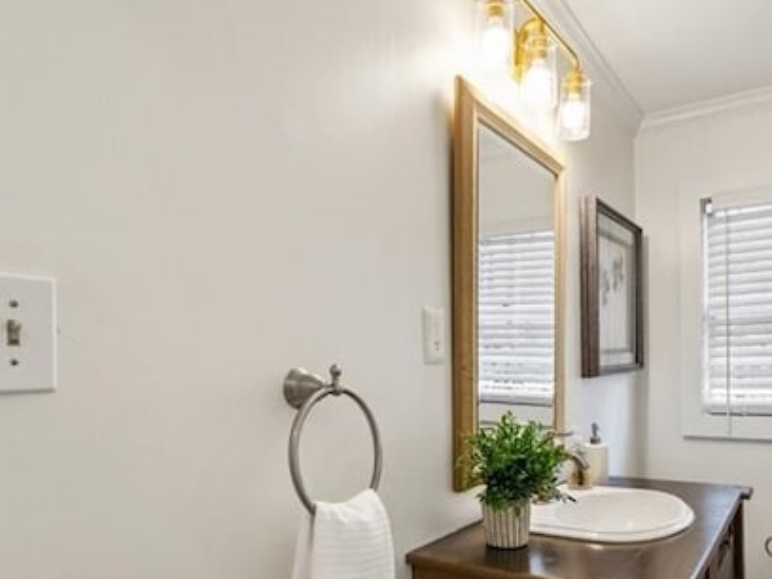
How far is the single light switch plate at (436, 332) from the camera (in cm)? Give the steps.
Opposite edges: (434, 306), (436, 365)
Physical size ~ 12.3 cm
Apparent size = sqrt((436 - 434)**2 + (365 - 306)**2) = 59 px
Focal length ~ 620 px
Depth = focal length * physical size / apparent size = 620 * 12.3 / 59 = 129.3 cm
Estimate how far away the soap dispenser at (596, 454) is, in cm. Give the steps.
Opposite edges: (593, 422), (598, 485)
Physical size ~ 18.9 cm
Apparent size = sqrt((598 - 593)**2 + (485 - 422)**2) = 63 px
Depth = focal length * physical size / apparent size = 620 * 18.9 / 63 = 186.0 cm
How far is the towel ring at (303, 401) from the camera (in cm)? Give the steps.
Opposite edges: (296, 367), (311, 516)
Physical size ~ 23.1 cm
Apparent size = sqrt((311 - 296)**2 + (516 - 367)**2) = 150 px
Depth = focal length * physical size / apparent size = 620 * 23.1 / 150 = 95.5 cm
